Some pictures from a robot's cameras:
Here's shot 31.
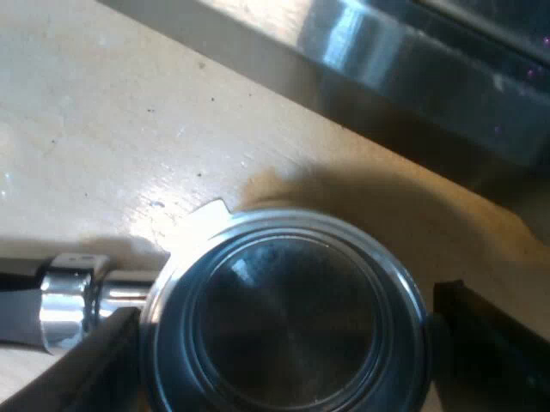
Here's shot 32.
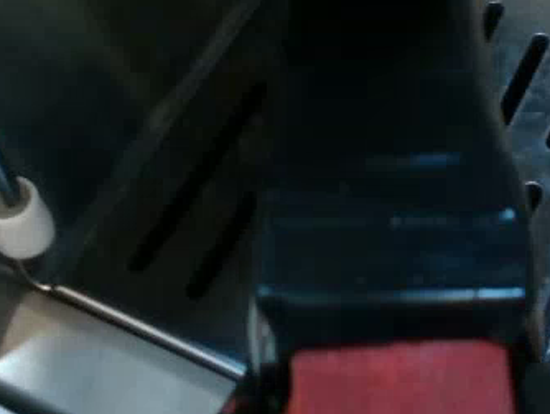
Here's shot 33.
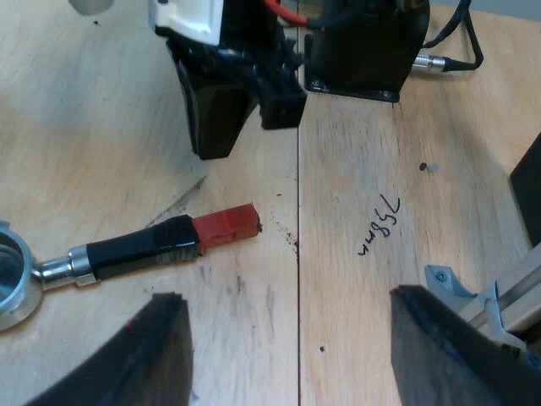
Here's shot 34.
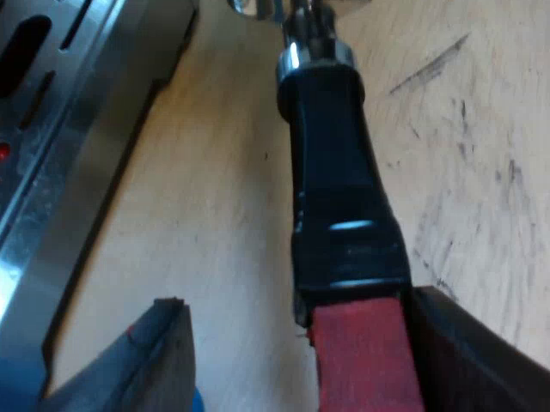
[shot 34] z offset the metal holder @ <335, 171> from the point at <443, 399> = 3.5 cm
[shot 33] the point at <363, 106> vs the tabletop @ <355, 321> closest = The tabletop @ <355, 321>
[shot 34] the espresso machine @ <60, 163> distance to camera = 23.5 cm
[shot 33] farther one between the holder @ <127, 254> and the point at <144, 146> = The point at <144, 146>
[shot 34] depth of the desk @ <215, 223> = 27.7 cm
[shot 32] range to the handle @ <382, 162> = 9.5 cm
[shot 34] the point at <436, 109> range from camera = 30.2 cm
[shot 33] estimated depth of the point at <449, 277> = 40.1 cm
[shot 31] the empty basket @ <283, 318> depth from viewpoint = 12.8 cm
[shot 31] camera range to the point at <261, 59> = 9.7 cm
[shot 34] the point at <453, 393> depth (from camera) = 8.8 cm
